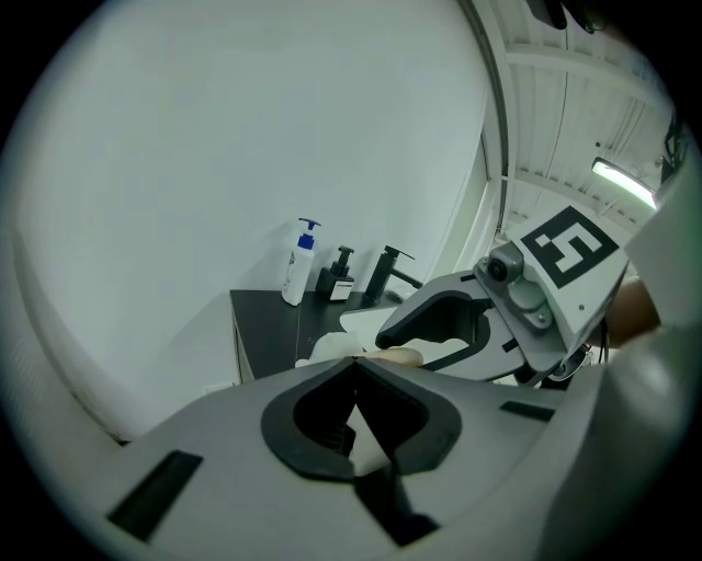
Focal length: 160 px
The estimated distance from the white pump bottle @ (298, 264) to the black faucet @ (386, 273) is 29.5cm.
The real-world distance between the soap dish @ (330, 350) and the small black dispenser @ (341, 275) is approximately 25.3cm.
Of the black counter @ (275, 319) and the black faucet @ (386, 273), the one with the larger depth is the black faucet.
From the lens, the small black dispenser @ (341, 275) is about 41.3cm away.
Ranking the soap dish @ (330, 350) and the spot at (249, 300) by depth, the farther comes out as the spot at (249, 300).
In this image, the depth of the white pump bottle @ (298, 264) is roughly 30.7cm.
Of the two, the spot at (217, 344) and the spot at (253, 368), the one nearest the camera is the spot at (253, 368).
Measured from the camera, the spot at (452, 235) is 163.6cm away.
